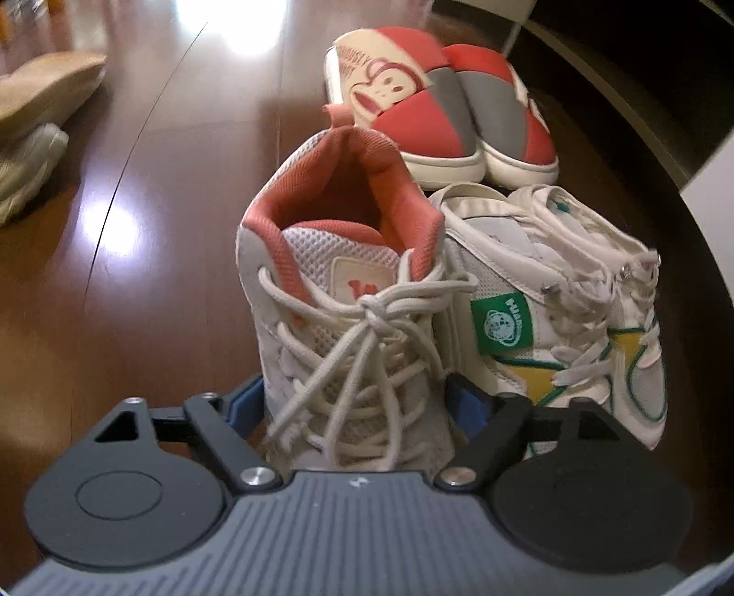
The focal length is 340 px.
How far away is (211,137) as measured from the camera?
263mm

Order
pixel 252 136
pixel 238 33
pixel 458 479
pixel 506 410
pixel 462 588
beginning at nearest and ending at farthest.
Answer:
pixel 462 588 → pixel 458 479 → pixel 506 410 → pixel 252 136 → pixel 238 33

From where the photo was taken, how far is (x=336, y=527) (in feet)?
0.153

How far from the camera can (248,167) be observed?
25.4 cm

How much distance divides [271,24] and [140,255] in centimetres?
47.9

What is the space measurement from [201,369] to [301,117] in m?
0.250

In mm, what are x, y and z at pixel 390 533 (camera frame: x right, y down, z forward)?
(3, 36, 45)

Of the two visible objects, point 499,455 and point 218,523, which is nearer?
point 218,523

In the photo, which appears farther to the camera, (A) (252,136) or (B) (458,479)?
(A) (252,136)

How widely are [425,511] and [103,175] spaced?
0.340m

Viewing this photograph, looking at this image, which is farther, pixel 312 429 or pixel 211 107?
pixel 211 107

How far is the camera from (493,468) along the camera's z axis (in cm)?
6.2

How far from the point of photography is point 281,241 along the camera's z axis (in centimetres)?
9.8

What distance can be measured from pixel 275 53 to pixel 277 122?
18.1 cm

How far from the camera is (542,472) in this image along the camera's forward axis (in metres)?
0.055

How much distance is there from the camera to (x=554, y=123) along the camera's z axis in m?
0.411

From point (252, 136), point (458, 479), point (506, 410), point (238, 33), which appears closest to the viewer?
point (458, 479)

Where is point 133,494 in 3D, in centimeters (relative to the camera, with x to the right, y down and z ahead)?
(-4.4, 3.5, 4.5)

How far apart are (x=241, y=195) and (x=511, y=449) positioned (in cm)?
24.3

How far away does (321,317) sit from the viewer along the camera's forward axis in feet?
0.332

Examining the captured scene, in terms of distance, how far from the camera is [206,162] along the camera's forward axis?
249 millimetres

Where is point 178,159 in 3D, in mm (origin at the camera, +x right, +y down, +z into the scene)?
(-165, -125, 246)

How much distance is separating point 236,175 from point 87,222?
0.135 metres
